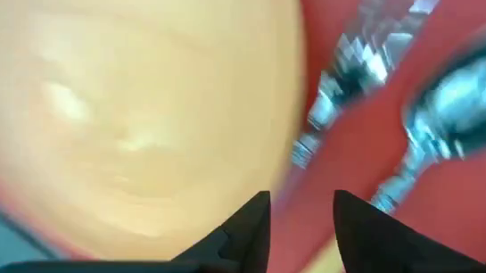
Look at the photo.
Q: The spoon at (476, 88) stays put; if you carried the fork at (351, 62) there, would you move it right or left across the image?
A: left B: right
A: B
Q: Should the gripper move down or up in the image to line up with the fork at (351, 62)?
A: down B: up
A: B
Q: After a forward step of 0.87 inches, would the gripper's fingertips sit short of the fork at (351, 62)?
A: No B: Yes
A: B
